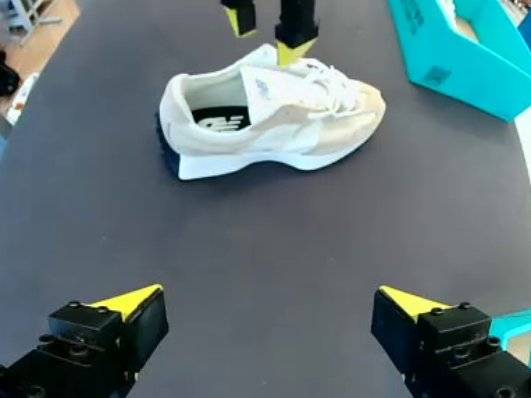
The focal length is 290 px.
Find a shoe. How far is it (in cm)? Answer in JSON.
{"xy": [264, 120], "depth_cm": 27.9}
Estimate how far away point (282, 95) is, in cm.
28.8
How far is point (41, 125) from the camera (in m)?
0.33
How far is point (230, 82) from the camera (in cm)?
30.9
